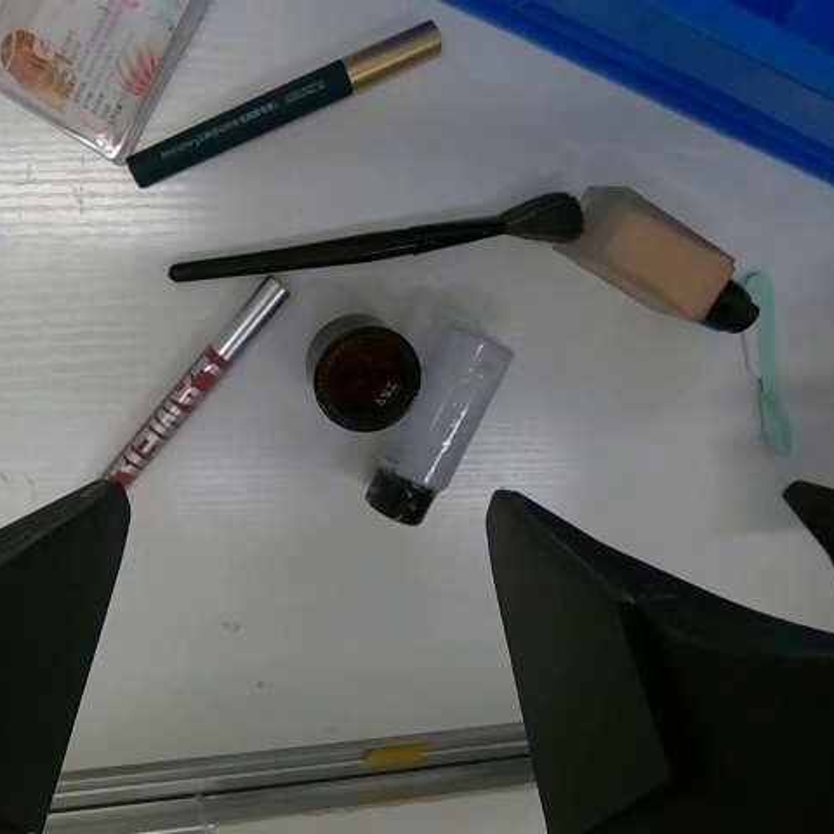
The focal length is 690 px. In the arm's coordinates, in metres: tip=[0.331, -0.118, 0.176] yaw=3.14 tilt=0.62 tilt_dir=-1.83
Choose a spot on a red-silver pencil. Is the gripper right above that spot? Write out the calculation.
Red-silver pencil: pixel (197, 383)
Spot straight below the gripper: (254, 358)
Gap right in the image ≈ -0.026 m
Gap up in the image ≈ -0.008 m
Image right, in the arm's axes = (cos(yaw), sin(yaw)) = (cos(3.14), sin(3.14)) = (-1.000, 0.002)
Image up, in the arm's axes = (-sin(yaw), cos(yaw)) = (-0.002, -1.000)
Move = gap right * image right + gap up * image up = -0.026 * (-1.000, 0.002) + (-0.008) * (-0.002, -1.000) = (0.026, 0.008) m
Goal = tip + move = (0.331, -0.118) + (0.026, 0.008) = (0.357, -0.110) m
Distance to move = sqrt(0.026^2 + 0.008^2) = 0.027 m
Lined up (within 0.02 m)? 0.027 >= 0.02, so no
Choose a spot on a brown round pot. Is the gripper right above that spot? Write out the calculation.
Brown round pot: pixel (365, 370)
Spot straight below the gripper: (254, 358)
Gap right in the image ≈ 0.043 m
Gap up in the image ≈ -0.001 m
Image right, in the arm's axes = (cos(yaw), sin(yaw)) = (cos(3.14), sin(3.14)) = (-1.000, 0.002)
Image up, in the arm's axes = (-sin(yaw), cos(yaw)) = (-0.002, -1.000)
Move = gap right * image right + gap up * image up = 0.043 * (-1.000, 0.002) + (-0.001) * (-0.002, -1.000) = (-0.043, 0.001) m
Goal = tip + move = (0.331, -0.118) + (-0.043, 0.001) = (0.288, -0.117) m
Distance to move = sqrt((-0.043)^2 + 0.001^2) = 0.043 m
Lined up (within 0.02 m)? 0.043 >= 0.02, so no
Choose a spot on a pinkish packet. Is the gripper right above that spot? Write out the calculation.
Pinkish packet: pixel (84, 61)
Spot straight below the gripper: (254, 358)
Gap right in the image ≈ -0.060 m
Gap up in the image ≈ 0.115 m
Image right, in the arm's axes = (cos(yaw), sin(yaw)) = (cos(3.14), sin(3.14)) = (-1.000, 0.002)
Image up, in the arm's axes = (-sin(yaw), cos(yaw)) = (-0.002, -1.000)
Move = gap right * image right + gap up * image up = -0.060 * (-1.000, 0.002) + 0.115 * (-0.002, -1.000) = (0.060, -0.115) m
Goal = tip + move = (0.331, -0.118) + (0.060, -0.115) = (0.391, -0.233) m
Distance to move = sqrt(0.060^2 + (-0.115)^2) = 0.130 m
Lined up (within 0.02 m)? 0.130 >= 0.02, so no
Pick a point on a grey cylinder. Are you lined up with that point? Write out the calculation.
Grey cylinder: pixel (440, 426)
Spot straight below the gripper: (254, 358)
Gap right in the image ≈ 0.077 m
Gap up in the image ≈ -0.026 m
Image right, in the arm's axes = (cos(yaw), sin(yaw)) = (cos(3.14), sin(3.14)) = (-1.000, 0.002)
Image up, in the arm's axes = (-sin(yaw), cos(yaw)) = (-0.002, -1.000)
Move = gap right * image right + gap up * image up = 0.077 * (-1.000, 0.002) + (-0.026) * (-0.002, -1.000) = (-0.077, 0.026) m
Goal = tip + move = (0.331, -0.118) + (-0.077, 0.026) = (0.254, -0.092) m
Distance to move = sqrt((-0.077)^2 + 0.026^2) = 0.081 m
Lined up (within 0.02 m)? 0.081 >= 0.02, so no
